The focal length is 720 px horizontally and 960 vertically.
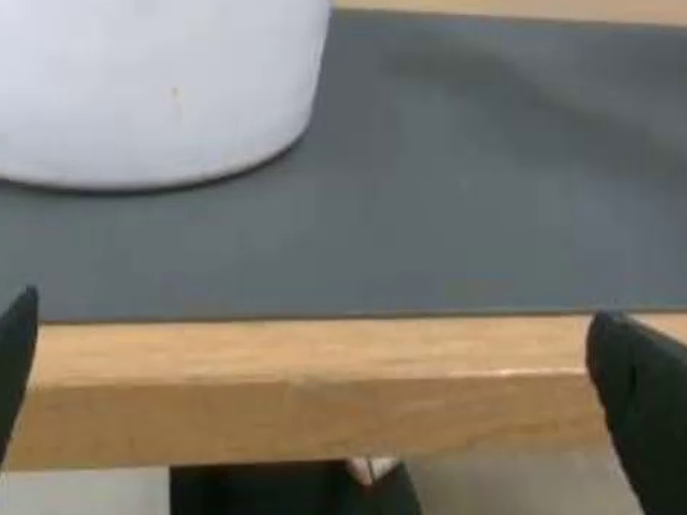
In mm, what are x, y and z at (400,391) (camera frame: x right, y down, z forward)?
(17, 31, 222)

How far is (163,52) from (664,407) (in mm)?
201

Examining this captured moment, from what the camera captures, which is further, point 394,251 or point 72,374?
point 394,251

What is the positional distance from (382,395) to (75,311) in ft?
0.322

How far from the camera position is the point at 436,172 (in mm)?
339

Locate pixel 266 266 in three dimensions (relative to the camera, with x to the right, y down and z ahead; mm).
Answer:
(-28, 3, 254)

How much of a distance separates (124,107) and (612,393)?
197mm

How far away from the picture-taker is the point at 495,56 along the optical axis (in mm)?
510

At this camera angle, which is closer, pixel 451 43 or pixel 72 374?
pixel 72 374

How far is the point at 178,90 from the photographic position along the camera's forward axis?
10.68 inches

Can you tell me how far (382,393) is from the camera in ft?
0.724

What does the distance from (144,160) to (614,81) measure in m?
0.333

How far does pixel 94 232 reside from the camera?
25.6cm

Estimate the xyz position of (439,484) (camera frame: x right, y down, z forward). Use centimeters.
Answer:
(18.9, 34.4, 144.9)

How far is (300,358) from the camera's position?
8.61 inches

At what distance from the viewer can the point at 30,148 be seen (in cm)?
26.3

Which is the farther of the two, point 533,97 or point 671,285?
point 533,97

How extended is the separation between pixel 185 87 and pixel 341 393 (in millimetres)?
113

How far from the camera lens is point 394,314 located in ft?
0.796

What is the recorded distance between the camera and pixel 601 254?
297mm

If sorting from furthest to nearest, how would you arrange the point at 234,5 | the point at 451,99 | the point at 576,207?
the point at 451,99 → the point at 576,207 → the point at 234,5

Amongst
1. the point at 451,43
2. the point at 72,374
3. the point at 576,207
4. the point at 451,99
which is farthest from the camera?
the point at 451,43

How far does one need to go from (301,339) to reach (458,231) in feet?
0.311
